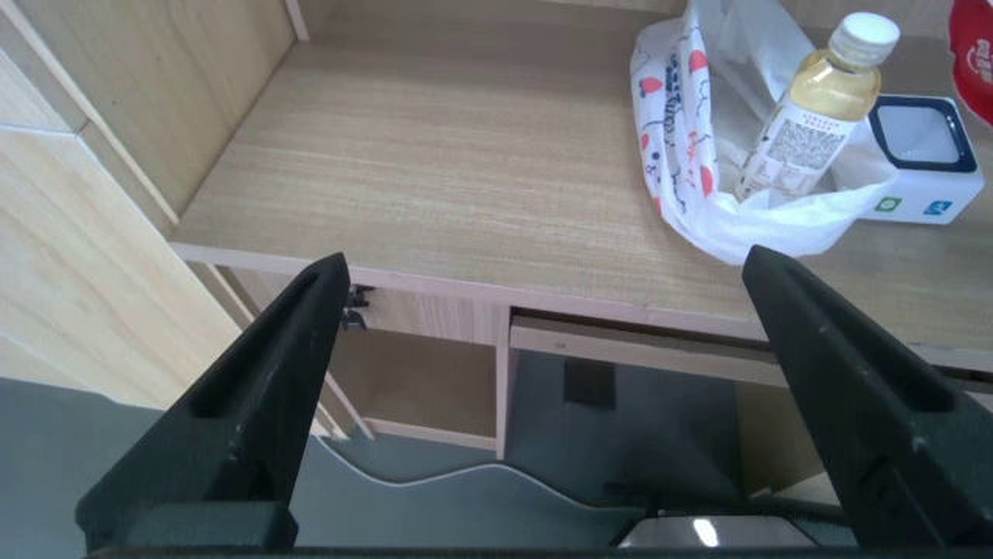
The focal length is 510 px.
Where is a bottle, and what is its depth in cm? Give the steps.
Position in the image: (832, 92)
Edge pixels: (786, 92), (851, 131)
Span in pixels = √((851 − 786)² + (131 − 92)²) = 76 px
Real span ≈ 5.8 cm
Depth = focal length × real span ÷ span in pixels = 510 × 5.8 ÷ 76 = 38.9 cm
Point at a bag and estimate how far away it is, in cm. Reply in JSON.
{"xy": [705, 92], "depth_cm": 44.1}
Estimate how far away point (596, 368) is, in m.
1.149
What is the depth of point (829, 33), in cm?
66.3
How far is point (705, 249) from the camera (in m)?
0.435
